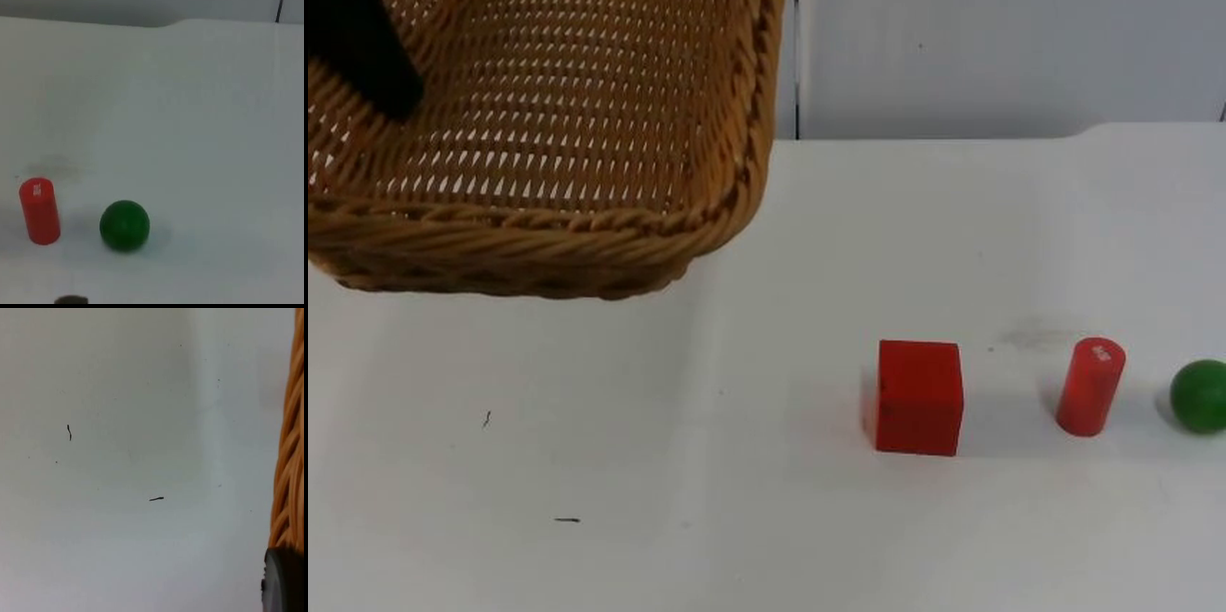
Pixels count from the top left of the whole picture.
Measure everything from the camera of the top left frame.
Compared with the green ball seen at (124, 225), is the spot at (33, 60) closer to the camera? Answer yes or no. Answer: no
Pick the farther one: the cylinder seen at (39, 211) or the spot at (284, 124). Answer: That's the spot at (284, 124).
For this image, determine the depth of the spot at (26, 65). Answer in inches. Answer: Approximately 26.7 inches.
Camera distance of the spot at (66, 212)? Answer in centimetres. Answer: Its depth is about 51.7 centimetres.
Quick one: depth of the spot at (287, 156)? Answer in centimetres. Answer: I'd estimate 58.0 centimetres.
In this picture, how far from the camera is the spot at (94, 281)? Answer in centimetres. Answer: Roughly 46.5 centimetres from the viewpoint.
